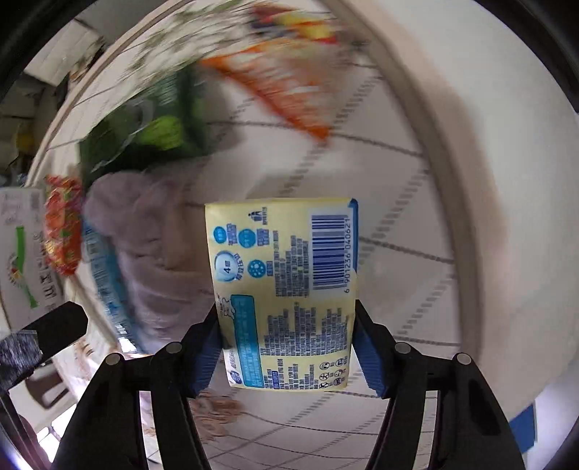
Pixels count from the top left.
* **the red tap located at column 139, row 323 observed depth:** no red tap in this image
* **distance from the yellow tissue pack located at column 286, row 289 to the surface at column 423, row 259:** 8.9 cm
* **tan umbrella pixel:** tan umbrella not found
